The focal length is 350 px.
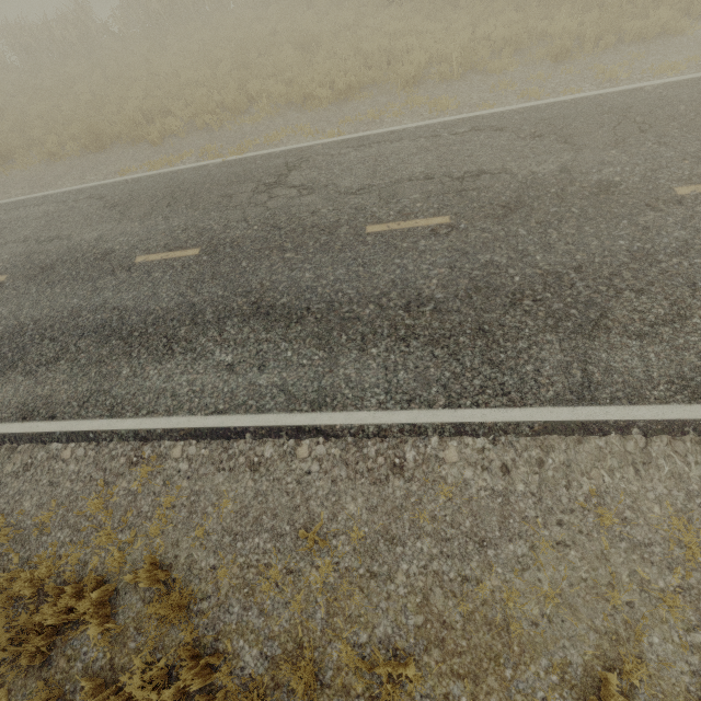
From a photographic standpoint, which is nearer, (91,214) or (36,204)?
(91,214)

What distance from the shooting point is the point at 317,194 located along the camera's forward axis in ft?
24.5

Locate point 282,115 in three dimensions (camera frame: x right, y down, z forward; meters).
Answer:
(-2.01, -6.89, 10.27)

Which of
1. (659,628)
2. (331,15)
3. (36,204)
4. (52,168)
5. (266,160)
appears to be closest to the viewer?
(659,628)

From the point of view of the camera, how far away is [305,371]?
5.30 metres

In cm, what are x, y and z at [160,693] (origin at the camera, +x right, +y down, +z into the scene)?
(-199, 360, 367)

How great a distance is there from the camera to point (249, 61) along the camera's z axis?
12.4 m

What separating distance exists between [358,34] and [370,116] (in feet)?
18.8

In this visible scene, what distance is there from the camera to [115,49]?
16.7 m

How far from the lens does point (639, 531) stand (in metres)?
3.70

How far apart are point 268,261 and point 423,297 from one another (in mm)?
3038

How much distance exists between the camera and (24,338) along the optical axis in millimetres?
6918

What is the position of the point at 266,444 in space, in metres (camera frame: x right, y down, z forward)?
(-1.19, 1.33, 5.00)

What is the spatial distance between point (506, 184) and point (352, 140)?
13.2ft

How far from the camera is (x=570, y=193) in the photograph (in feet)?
19.7

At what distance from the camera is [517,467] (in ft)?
13.9

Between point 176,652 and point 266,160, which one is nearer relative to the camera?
point 176,652

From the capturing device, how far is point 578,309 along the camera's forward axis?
4898mm

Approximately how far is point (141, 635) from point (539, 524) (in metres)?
4.76

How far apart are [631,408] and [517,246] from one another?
2.84m

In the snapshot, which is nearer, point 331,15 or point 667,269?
point 667,269

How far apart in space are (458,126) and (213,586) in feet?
31.5

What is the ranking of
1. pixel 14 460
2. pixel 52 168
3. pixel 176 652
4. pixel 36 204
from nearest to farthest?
pixel 176 652 < pixel 14 460 < pixel 36 204 < pixel 52 168
